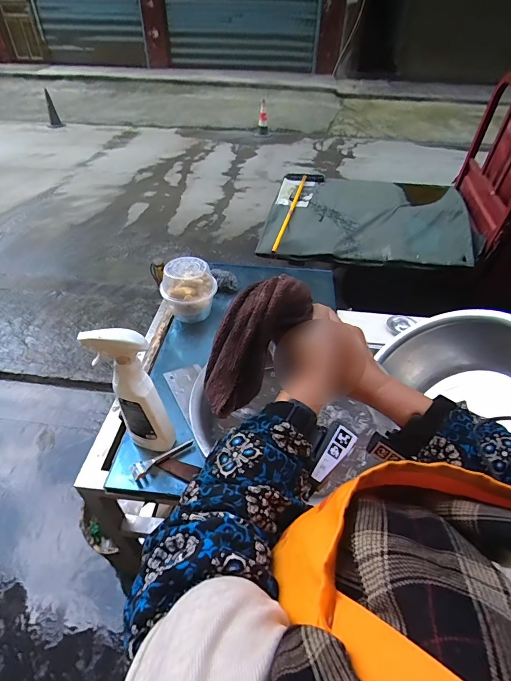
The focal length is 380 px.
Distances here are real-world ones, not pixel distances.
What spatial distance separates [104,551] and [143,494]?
0.584 metres

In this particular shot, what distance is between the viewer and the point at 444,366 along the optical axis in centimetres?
89.6

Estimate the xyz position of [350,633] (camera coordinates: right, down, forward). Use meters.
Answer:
(0.039, 0.120, 0.154)

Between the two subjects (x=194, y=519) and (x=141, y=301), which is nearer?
(x=194, y=519)

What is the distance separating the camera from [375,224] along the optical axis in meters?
2.445

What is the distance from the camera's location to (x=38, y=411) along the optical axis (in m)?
1.834

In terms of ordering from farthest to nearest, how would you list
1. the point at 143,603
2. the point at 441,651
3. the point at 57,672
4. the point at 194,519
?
the point at 57,672, the point at 194,519, the point at 143,603, the point at 441,651

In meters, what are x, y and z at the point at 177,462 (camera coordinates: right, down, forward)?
(-0.140, 0.218, 0.674)

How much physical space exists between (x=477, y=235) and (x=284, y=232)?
3.813 ft

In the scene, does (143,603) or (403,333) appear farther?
(403,333)

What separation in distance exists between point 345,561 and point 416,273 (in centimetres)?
242.1

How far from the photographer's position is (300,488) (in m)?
0.347

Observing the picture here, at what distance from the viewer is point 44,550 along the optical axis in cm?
132.3

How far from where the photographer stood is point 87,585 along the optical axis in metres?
1.265

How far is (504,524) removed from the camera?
212 mm

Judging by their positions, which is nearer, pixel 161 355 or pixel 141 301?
pixel 161 355

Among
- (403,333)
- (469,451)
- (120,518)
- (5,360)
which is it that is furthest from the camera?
(5,360)

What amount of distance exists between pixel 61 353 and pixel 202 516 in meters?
2.219

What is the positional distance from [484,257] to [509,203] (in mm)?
341

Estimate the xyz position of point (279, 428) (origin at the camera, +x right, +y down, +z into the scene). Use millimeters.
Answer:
(23, 83, 359)

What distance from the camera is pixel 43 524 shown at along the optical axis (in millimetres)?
1381

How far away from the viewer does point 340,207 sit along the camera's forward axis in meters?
2.603
